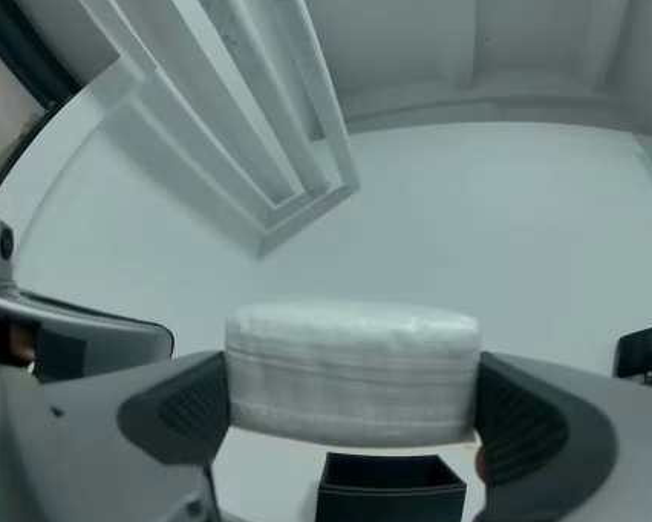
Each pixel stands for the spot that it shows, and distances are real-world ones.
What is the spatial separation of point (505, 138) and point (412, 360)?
64.10 inches

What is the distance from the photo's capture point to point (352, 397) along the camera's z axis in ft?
0.222

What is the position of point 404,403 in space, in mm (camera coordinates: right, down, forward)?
(24, 45, 64)

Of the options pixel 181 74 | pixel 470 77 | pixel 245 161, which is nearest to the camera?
pixel 181 74

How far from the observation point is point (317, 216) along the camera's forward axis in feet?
4.121

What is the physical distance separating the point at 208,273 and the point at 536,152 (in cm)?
182.5

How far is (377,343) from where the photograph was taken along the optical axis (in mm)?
68

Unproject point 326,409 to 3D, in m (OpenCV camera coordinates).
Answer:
(0.000, 0.048, 0.069)

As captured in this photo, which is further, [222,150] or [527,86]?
[527,86]

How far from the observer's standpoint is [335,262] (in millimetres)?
1094

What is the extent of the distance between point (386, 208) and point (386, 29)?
1.745 m

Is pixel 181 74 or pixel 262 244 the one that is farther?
pixel 262 244

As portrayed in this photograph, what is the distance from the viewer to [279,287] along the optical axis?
114.2 centimetres

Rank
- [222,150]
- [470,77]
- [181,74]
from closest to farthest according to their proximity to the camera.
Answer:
[181,74], [222,150], [470,77]

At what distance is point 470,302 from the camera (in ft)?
2.648

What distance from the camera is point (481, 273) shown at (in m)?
0.834

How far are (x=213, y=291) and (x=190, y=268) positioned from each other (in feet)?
0.492

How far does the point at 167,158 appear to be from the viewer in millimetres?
739

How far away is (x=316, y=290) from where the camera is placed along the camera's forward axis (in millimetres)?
1066

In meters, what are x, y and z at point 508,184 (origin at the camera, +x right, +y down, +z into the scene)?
(0.928, -0.376, 0.932)

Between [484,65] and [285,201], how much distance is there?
2330 mm

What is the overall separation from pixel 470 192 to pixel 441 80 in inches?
64.00

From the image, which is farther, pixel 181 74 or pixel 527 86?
pixel 527 86
